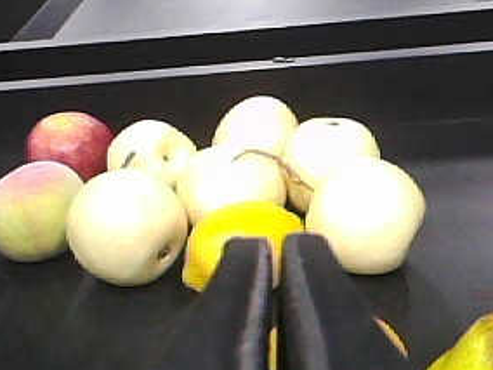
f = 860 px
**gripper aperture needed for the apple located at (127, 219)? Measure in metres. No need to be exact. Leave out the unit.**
0.08

